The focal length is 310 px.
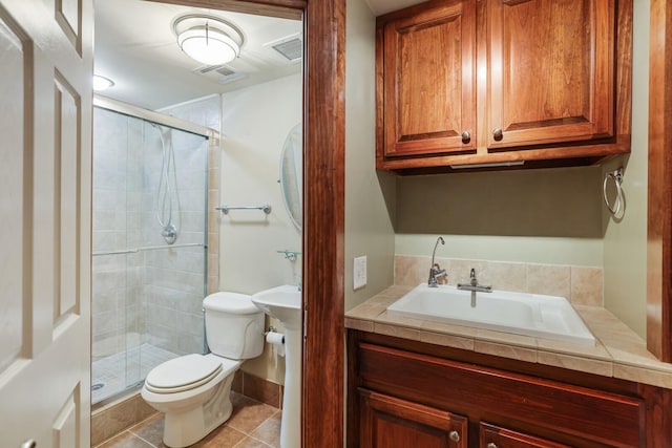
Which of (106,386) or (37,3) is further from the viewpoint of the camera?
(106,386)

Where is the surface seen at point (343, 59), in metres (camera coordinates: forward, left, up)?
(1.16, -0.03, 0.61)

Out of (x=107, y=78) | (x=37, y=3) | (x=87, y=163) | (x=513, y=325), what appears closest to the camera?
(x=37, y=3)

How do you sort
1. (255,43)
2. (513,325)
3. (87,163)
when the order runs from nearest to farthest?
(87,163)
(513,325)
(255,43)

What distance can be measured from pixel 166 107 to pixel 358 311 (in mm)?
2556

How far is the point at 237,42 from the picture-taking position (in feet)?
5.72

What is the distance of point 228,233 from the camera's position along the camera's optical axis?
238 centimetres

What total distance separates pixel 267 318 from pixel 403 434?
4.22 feet

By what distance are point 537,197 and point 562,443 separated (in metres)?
0.97

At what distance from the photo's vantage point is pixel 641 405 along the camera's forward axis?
84 centimetres

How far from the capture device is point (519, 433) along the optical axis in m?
0.97

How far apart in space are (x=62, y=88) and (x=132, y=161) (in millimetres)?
1992

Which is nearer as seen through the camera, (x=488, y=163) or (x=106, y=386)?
(x=488, y=163)

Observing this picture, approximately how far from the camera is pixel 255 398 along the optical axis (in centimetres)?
223

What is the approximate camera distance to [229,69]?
207 cm

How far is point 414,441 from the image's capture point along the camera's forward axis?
112 centimetres

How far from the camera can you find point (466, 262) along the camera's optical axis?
62.6 inches

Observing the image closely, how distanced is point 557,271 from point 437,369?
79cm

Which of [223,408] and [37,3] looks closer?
[37,3]

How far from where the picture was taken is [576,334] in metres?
0.95

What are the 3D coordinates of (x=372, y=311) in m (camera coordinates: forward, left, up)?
(1.26, -0.15, -0.35)

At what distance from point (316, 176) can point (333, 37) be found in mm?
494

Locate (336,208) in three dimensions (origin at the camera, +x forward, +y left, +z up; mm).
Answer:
(1123, -2, 56)
